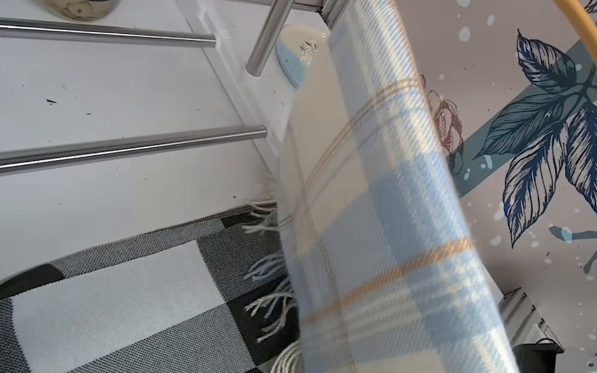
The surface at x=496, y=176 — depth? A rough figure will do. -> roughly 69cm
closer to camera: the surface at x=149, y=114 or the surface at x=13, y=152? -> the surface at x=13, y=152
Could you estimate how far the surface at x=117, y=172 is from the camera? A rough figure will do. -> roughly 44cm
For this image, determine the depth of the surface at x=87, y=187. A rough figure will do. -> roughly 41cm
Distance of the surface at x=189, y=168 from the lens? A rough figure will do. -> roughly 48cm
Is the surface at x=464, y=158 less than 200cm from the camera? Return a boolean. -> true
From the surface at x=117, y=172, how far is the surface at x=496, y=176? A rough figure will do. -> roughly 65cm
